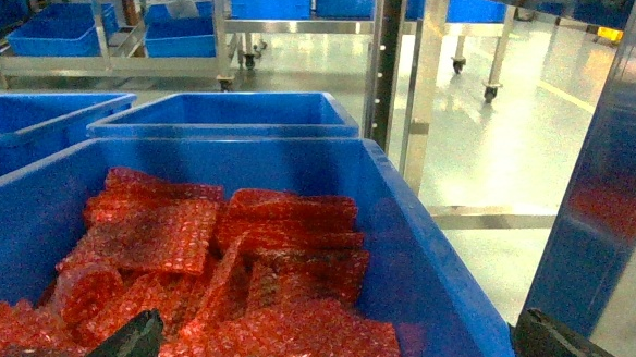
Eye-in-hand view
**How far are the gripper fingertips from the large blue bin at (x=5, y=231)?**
~36.5 cm.

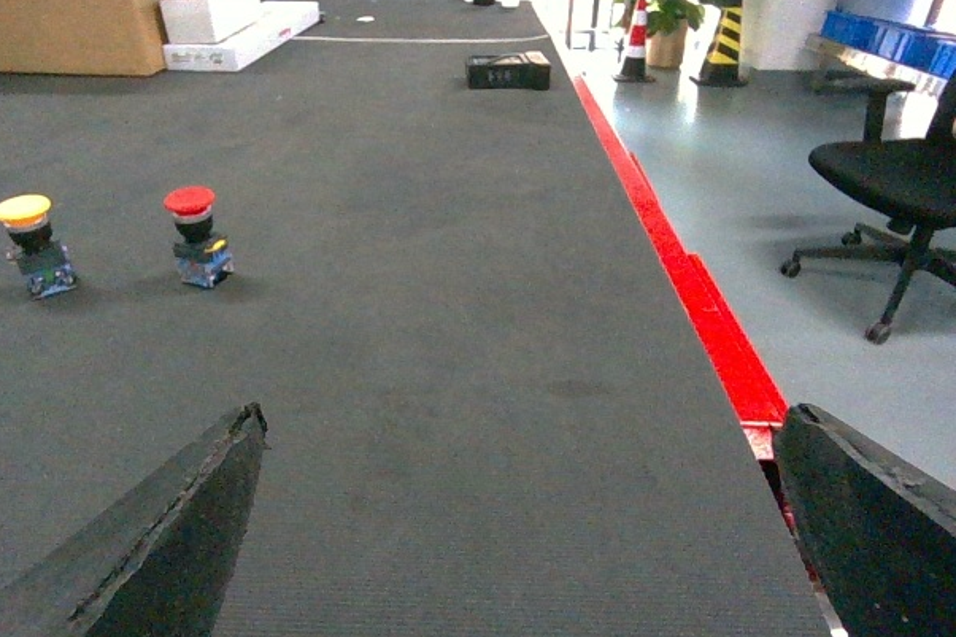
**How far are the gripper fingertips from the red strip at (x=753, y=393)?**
~39.5 cm.

